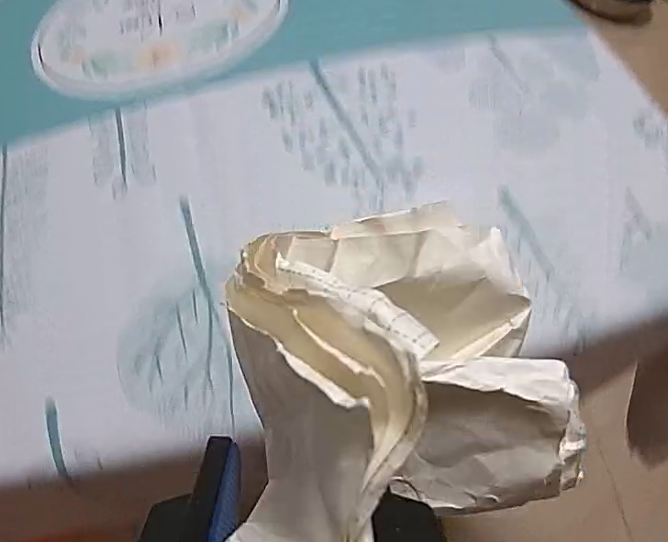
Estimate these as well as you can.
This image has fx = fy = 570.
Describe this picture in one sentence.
A crumpled piece of cream paper is at the gripper's jaws, in front of a white and teal surface printed with leafy tree shapes.
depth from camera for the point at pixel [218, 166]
about 32.0cm
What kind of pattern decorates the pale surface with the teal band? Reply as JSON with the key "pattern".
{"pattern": "leaves or trees"}
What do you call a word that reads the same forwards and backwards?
A palindrome
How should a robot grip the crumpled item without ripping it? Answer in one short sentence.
Pinch a thick, bunched part gently and lift it slowly.
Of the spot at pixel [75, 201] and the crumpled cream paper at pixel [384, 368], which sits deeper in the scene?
the spot at pixel [75, 201]
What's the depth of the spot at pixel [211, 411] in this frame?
about 24.5cm
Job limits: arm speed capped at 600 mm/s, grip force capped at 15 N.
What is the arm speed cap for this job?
600 mm/s
